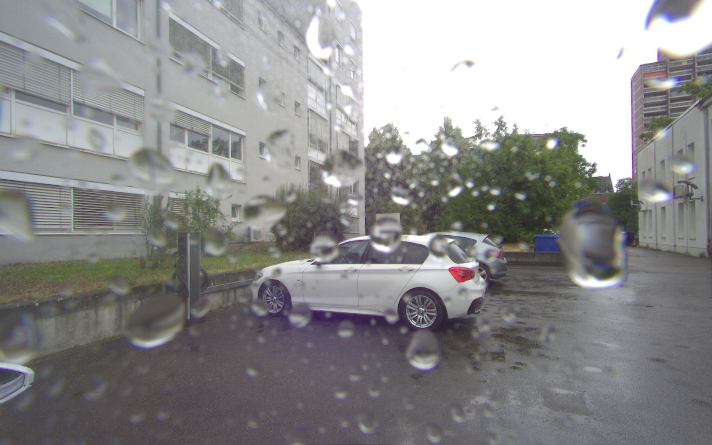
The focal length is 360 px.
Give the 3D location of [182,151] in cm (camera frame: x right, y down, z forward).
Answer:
(-641, -275, 1340)

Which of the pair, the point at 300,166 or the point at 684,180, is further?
the point at 684,180

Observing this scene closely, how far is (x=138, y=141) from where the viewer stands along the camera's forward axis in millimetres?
11744

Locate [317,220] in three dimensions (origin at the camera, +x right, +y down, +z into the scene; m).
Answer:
(-1.41, -0.29, 13.05)

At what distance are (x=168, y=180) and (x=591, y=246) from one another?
18493 mm

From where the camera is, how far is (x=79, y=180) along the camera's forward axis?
9911 mm

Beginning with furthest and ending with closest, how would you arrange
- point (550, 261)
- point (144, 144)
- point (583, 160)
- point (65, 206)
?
1. point (583, 160)
2. point (550, 261)
3. point (144, 144)
4. point (65, 206)

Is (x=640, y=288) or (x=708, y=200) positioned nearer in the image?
(x=640, y=288)

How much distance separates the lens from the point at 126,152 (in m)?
11.4

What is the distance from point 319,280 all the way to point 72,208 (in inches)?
315

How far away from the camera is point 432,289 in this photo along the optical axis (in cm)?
539

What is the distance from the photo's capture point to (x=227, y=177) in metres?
15.7

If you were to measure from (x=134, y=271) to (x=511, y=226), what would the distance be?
831 inches

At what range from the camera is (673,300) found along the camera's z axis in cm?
807

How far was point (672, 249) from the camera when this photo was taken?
1034 inches

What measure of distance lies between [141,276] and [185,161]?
807 centimetres

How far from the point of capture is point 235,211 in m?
16.4

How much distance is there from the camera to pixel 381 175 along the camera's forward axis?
3981 centimetres

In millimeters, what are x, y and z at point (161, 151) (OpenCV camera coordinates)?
(-6524, -2495, 12202)

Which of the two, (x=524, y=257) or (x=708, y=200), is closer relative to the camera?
(x=524, y=257)

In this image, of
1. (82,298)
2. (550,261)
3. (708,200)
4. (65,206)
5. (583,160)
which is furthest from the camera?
(583,160)

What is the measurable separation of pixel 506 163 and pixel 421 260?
19077mm

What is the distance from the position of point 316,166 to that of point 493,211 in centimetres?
1162
